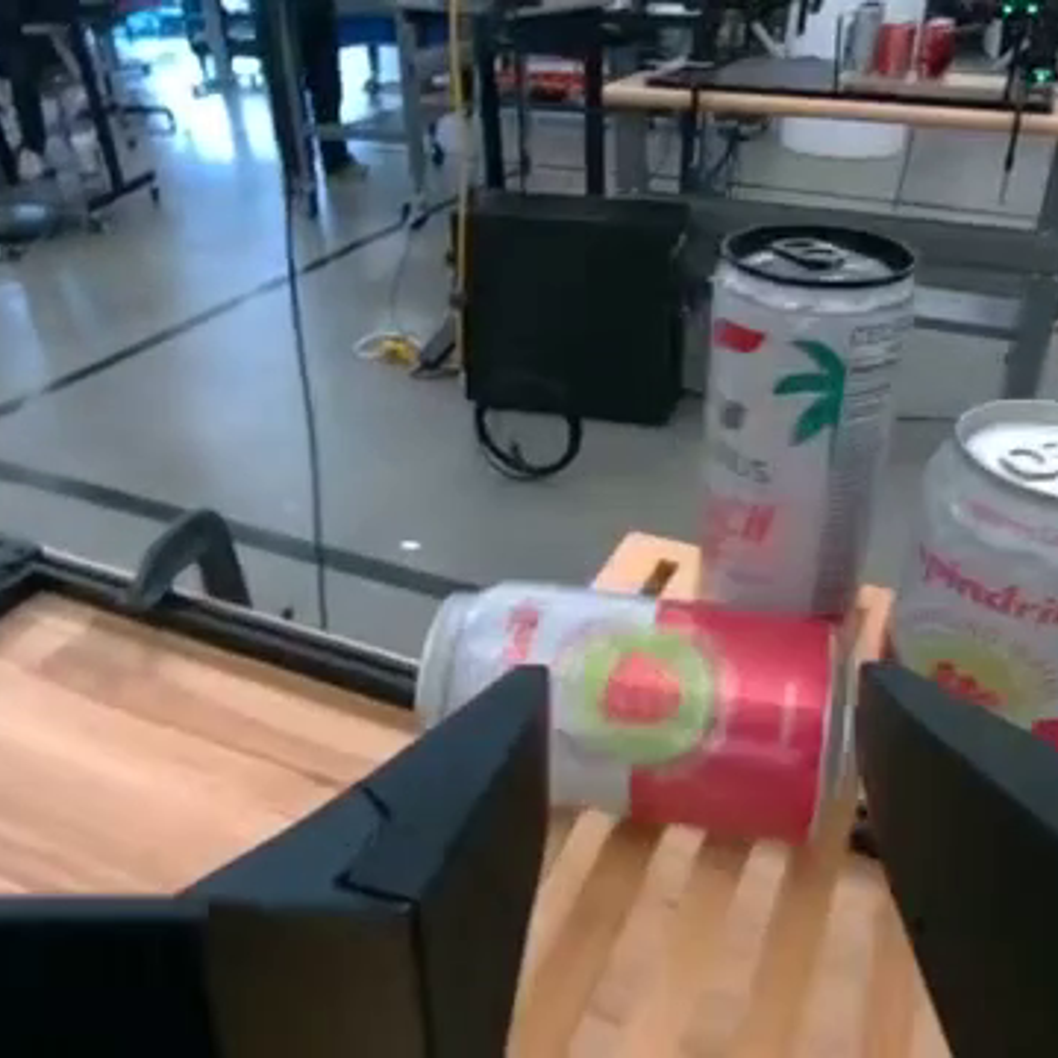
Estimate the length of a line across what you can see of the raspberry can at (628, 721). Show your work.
Actual size ≈ 6.5 cm
Edge pixels: (617, 811), (645, 598)
Size in pixels = √((645 − 617)² + (811 − 598)²) = 215 px
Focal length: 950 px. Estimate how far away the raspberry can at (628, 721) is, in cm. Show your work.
Distance = focal length × actual size ÷ size in pixels = 950 × 6.5 ÷ 215 = 28.7 cm
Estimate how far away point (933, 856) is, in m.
0.086
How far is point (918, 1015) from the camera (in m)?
0.244
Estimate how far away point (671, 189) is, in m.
2.857
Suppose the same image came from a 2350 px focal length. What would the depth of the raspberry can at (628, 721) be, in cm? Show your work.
Distance = focal length × actual size ÷ size in pixels = 2350 × 6.5 ÷ 215 = 71.0 cm
